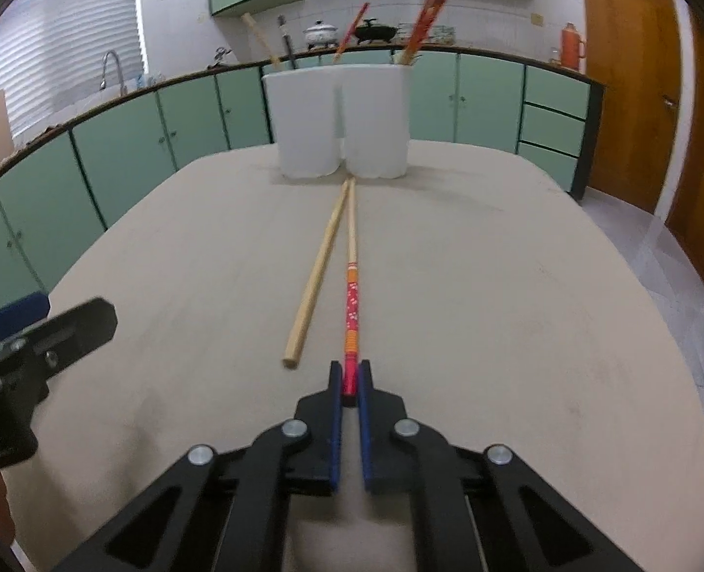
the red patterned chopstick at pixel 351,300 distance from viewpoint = 159 mm
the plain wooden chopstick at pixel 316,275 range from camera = 181 mm
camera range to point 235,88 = 1515 mm
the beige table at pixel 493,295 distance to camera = 165 mm
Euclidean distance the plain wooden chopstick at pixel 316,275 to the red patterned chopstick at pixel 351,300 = 33 mm
